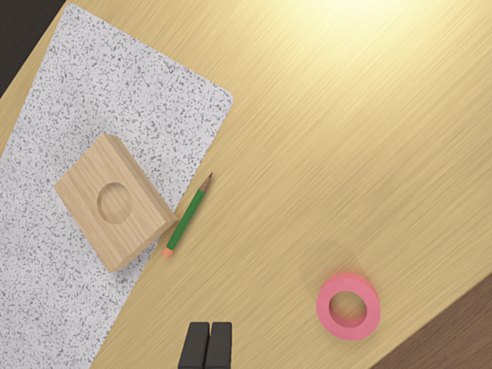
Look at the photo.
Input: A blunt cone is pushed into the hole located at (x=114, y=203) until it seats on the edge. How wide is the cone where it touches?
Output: approximately 4.4 cm
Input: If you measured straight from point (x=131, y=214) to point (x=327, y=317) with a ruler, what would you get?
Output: approximately 21.3 cm
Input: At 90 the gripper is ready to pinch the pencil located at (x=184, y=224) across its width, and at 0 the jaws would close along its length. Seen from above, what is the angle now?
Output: approximately 59°
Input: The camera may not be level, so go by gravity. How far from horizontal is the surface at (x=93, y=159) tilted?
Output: approximately 0°
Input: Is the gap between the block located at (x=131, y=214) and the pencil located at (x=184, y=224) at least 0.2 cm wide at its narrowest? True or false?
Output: true
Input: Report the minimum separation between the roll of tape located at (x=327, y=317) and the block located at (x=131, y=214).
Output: approximately 15.9 cm
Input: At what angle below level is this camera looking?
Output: approximately 72°
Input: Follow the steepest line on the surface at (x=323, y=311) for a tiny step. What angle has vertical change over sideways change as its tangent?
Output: approximately 0°
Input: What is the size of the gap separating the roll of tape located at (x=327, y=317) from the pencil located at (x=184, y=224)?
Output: approximately 14.3 cm
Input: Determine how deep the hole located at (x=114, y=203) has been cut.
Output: approximately 0.7 cm
